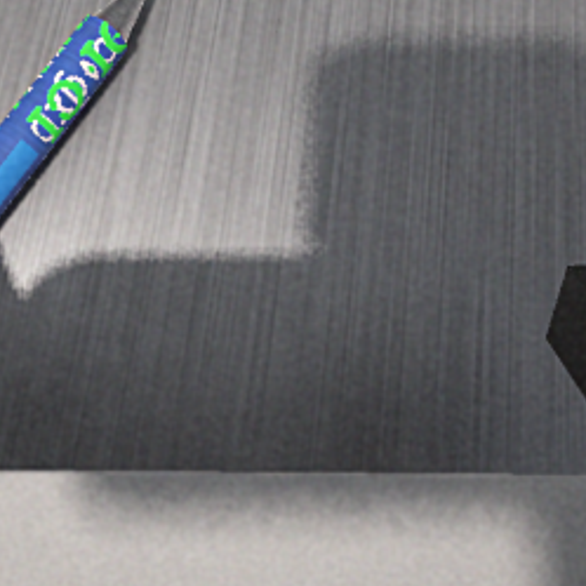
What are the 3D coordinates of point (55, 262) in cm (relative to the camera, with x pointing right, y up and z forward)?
(-4.9, 0.6, 14.3)

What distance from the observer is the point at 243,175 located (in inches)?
5.97

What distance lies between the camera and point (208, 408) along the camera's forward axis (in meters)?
0.14

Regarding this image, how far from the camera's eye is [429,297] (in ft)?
0.50

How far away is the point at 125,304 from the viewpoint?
143 mm

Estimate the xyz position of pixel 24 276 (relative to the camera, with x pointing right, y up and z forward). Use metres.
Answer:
(-0.055, 0.003, 0.141)

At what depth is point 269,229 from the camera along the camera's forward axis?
0.493ft

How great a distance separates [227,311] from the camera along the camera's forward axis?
0.15 meters

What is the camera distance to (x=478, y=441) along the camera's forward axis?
14.9 cm

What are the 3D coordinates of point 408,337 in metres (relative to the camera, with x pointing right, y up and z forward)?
(0.023, -0.008, 0.151)

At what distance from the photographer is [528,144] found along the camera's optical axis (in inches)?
6.37

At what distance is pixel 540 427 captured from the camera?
15.1cm
